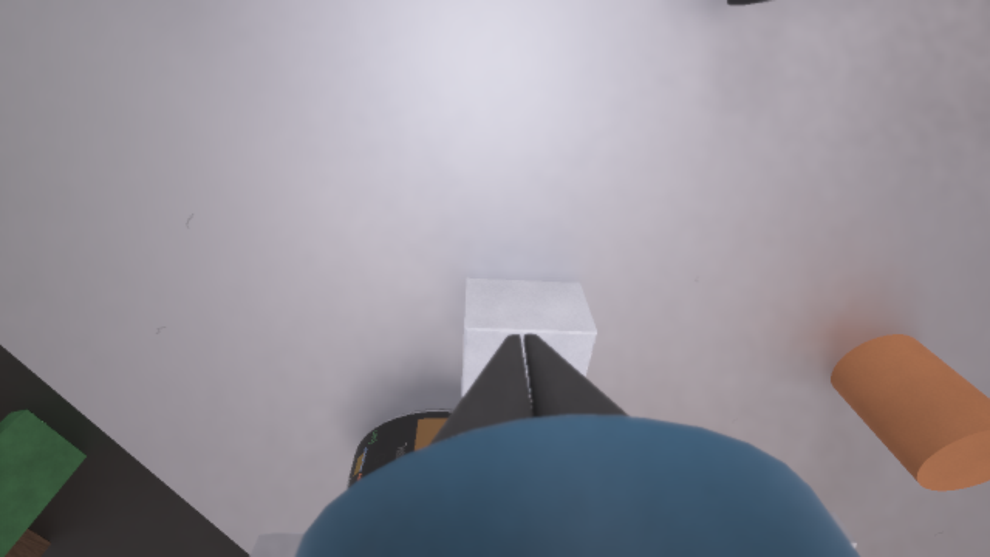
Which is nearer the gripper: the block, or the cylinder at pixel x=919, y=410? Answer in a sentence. Measured against the block and the cylinder at pixel x=919, y=410, the gripper tips sit closer to the block.
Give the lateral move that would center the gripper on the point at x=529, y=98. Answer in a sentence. The horizontal offset in the image from the tool tip to the point at x=529, y=98 is 5mm right.
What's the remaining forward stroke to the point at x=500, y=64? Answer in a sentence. In the pointing direction, the distance still to close between the jaws and the point at x=500, y=64 is 45mm.
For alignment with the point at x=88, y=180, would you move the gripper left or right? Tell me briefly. The point at x=88, y=180 lies to the gripper's left.
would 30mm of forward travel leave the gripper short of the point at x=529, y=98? yes
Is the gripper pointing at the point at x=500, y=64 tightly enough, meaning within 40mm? no
